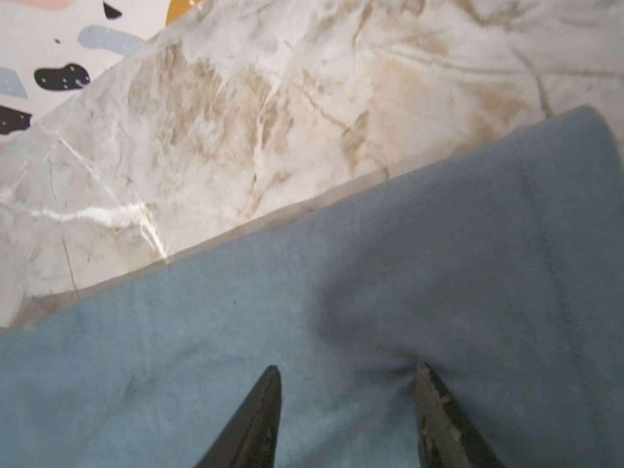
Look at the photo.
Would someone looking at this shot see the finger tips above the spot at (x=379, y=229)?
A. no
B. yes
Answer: A.
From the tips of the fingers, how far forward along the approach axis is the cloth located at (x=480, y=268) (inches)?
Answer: 0.6in.
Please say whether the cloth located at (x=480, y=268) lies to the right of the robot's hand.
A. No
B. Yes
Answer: B.
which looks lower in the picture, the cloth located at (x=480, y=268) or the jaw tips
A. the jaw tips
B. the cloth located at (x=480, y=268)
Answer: A.
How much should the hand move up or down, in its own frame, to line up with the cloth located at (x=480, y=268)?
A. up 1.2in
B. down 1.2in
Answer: A.
